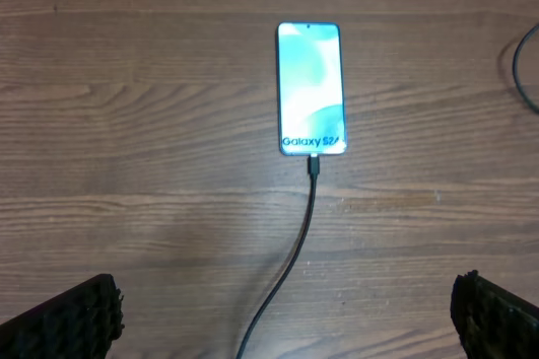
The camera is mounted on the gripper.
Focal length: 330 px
**Question:** Quick check: width of the phone @ <310, 58>? (in centimetres) Just the number.
**Answer:** 7.5

**Question:** What size is the phone @ <310, 58> along its longest edge? (in centimetres) Just the number.
**Answer:** 15.7

**Question:** If I'm looking through this camera, how far away is the phone @ <310, 58>? (in centimetres) Just the number.
**Answer:** 38.4

